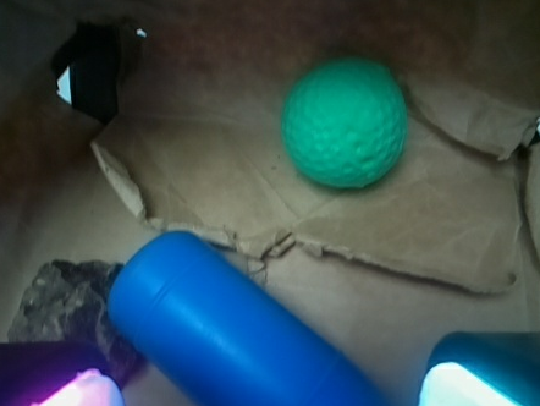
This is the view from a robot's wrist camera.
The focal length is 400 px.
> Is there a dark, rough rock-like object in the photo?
Yes, there is.
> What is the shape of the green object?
Round, like a sphere.
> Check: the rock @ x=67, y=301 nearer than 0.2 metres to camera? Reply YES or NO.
YES
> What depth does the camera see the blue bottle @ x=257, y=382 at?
It's 0.089 metres away.
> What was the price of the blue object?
The photo cannot show that.
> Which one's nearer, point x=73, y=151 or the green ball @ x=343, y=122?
The nearer one is the green ball @ x=343, y=122.
